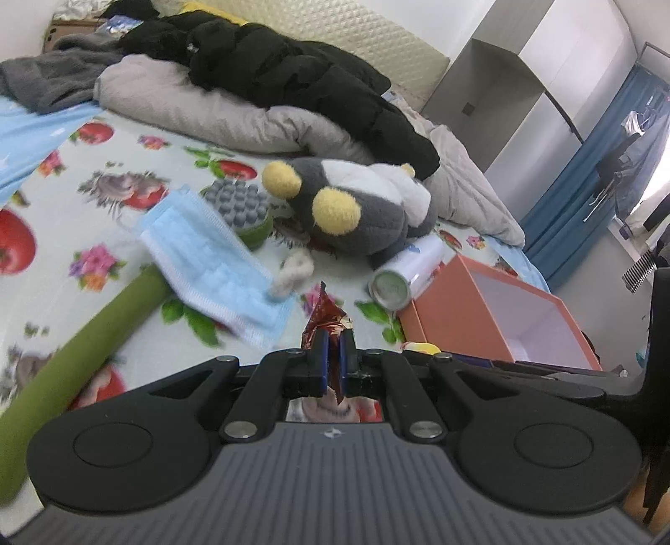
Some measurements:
Question: Please report the distance between the lens and the green roll at (84, 349). (in millimetres) Return JSON.
Answer: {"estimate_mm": 171}

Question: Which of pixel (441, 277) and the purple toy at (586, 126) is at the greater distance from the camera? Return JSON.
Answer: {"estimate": null}

